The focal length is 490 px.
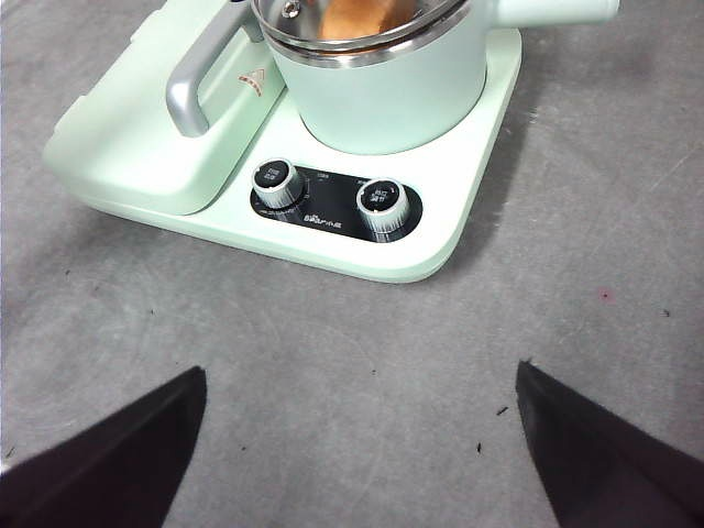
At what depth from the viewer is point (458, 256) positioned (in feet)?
1.231

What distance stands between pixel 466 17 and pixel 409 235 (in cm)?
13.9

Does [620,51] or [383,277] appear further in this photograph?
[620,51]

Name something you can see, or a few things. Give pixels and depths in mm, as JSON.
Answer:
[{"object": "orange-brown potato", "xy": [352, 17], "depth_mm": 327}]

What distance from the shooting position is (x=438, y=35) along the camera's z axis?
300 millimetres

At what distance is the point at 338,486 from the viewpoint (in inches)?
12.22

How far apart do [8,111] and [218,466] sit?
551 millimetres

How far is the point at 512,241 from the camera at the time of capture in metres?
0.372

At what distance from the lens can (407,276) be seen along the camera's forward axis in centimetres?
32.7

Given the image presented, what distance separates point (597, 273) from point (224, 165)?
28.3 centimetres

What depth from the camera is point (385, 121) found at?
1.119 ft

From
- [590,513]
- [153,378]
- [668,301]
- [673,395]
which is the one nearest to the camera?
[590,513]

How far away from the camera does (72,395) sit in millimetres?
386

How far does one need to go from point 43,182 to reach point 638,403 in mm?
580

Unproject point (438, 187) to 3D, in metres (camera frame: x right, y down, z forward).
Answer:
(0.054, -0.052, 0.343)

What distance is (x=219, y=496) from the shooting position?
0.323 metres

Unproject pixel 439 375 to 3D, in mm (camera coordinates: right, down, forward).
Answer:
(53, 76, 332)
